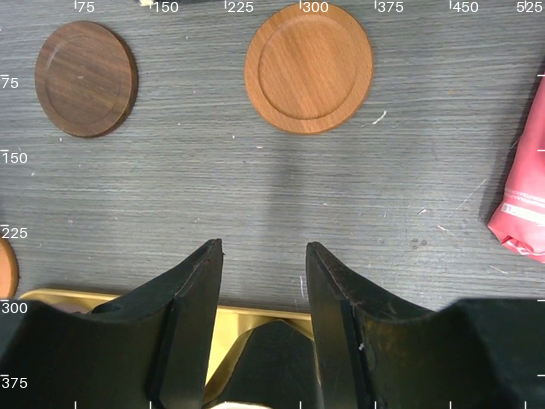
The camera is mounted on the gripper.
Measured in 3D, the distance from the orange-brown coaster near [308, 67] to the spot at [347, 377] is 21 cm.
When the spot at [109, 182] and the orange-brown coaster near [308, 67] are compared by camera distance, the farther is the spot at [109, 182].
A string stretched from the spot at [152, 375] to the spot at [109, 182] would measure 25 cm.
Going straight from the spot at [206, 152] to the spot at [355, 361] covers 22 cm.
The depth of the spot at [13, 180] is 29 cm.
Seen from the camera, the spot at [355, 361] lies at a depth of 6 cm.
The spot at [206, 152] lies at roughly 26 cm from the camera.
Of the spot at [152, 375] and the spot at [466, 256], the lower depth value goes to the spot at [152, 375].
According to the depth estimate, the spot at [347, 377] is 7 cm from the camera.
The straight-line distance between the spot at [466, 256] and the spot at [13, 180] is 38 cm.
